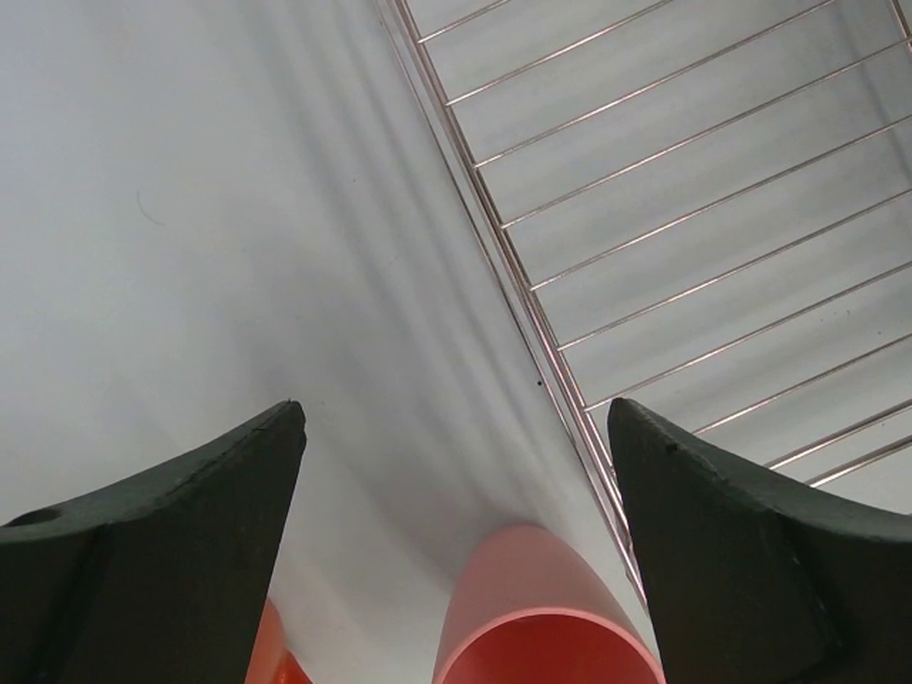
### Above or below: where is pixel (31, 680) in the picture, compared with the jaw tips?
below

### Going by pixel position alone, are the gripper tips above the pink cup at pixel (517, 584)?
yes

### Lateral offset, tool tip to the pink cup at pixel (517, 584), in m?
right: 0.021

